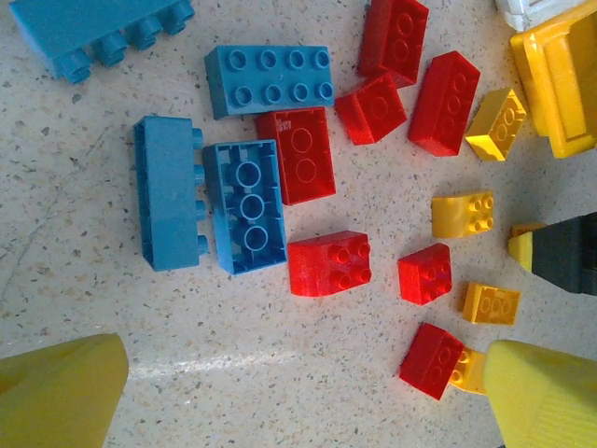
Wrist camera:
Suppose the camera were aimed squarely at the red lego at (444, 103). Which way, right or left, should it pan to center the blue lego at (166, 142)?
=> Left
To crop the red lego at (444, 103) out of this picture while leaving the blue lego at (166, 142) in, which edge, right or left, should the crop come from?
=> Right
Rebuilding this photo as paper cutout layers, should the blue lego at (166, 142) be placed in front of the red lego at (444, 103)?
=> Yes
